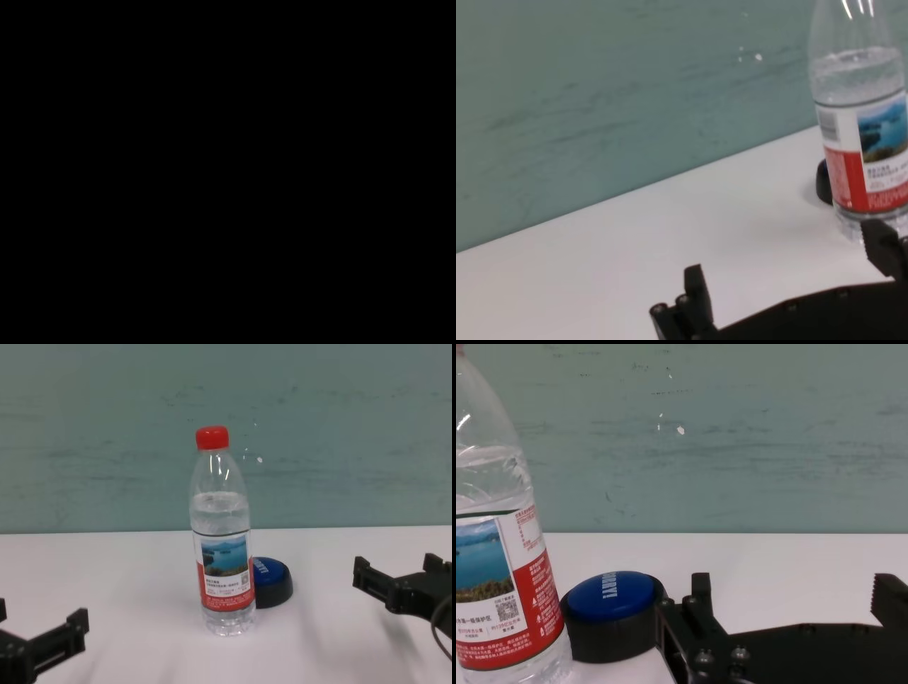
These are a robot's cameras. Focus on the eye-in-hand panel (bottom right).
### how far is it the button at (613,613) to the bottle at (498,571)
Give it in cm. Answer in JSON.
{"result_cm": 8.7}

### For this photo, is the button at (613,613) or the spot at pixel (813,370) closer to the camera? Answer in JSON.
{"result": "button at (613,613)"}

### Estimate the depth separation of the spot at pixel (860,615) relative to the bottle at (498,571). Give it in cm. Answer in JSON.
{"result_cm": 9.6}

